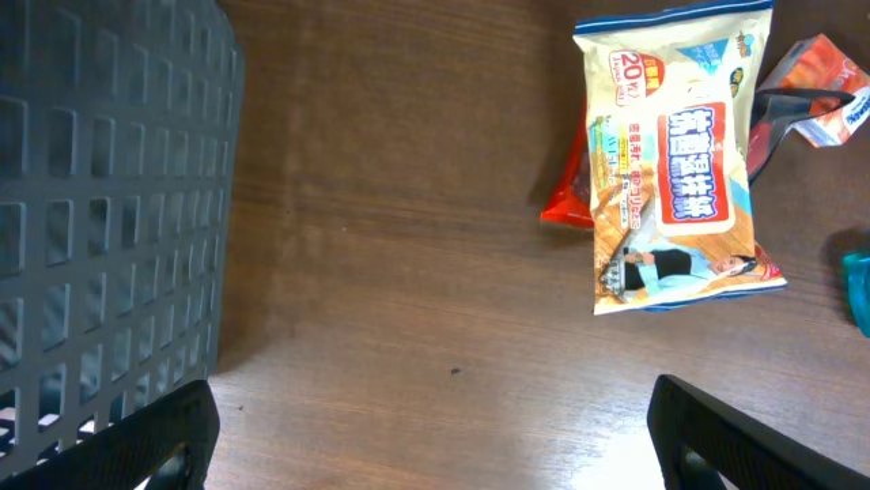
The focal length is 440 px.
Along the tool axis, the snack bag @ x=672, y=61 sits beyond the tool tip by 10 inches.
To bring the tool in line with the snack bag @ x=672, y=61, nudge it right.
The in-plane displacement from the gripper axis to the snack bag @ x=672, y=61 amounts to 6 inches right and 2 inches up.
